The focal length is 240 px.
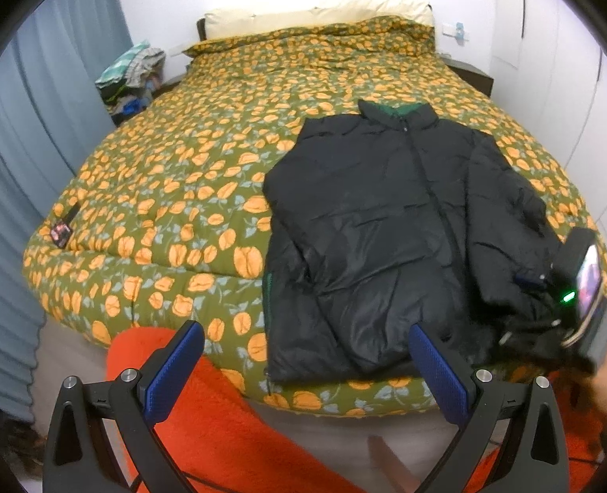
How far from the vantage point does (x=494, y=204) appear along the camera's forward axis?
286 millimetres

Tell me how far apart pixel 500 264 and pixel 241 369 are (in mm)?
345

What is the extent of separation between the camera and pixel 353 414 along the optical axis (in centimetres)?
24.0

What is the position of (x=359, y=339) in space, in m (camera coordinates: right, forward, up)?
(0.054, 0.215, -0.088)

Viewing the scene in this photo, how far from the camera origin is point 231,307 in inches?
11.91

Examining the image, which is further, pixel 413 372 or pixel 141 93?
pixel 141 93

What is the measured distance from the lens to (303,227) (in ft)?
1.002

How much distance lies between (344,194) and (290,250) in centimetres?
11.2

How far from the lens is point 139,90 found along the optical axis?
4.517ft

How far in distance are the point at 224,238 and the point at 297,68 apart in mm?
1031

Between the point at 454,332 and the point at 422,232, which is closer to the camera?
the point at 454,332

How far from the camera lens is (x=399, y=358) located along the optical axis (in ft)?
0.647

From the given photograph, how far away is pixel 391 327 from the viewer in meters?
0.207

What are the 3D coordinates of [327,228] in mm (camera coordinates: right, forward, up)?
(29, 298, 23)

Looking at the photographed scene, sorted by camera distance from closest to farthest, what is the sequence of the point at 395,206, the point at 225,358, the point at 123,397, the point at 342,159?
the point at 123,397 < the point at 225,358 < the point at 395,206 < the point at 342,159

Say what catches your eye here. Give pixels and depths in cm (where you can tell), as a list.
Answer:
- orange fleece garment (243,434): 17.7 cm
- cream pillows (318,17)
- black quilted puffer jacket (390,228): 29.2 cm

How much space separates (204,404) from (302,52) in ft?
5.040

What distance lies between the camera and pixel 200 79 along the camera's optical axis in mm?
1131
